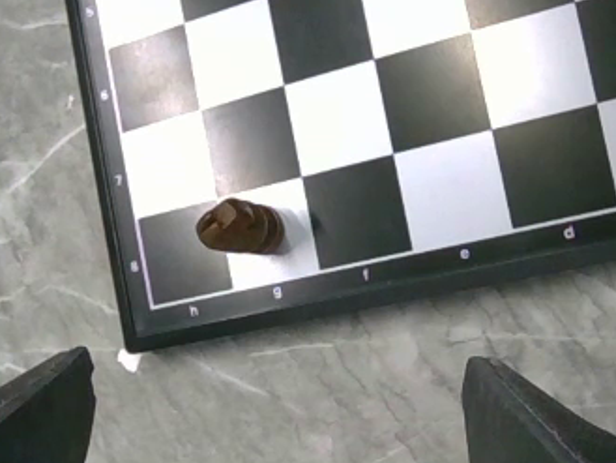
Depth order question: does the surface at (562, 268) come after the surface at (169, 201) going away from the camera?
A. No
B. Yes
A.
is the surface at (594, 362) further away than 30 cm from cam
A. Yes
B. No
B.
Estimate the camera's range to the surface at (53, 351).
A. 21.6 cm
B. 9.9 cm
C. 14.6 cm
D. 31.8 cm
D.
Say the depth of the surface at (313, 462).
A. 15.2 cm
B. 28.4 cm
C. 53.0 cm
B.
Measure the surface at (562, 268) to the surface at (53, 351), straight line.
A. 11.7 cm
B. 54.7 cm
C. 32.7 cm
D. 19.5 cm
D.
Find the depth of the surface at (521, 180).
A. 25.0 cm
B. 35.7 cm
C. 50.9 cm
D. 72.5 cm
A.
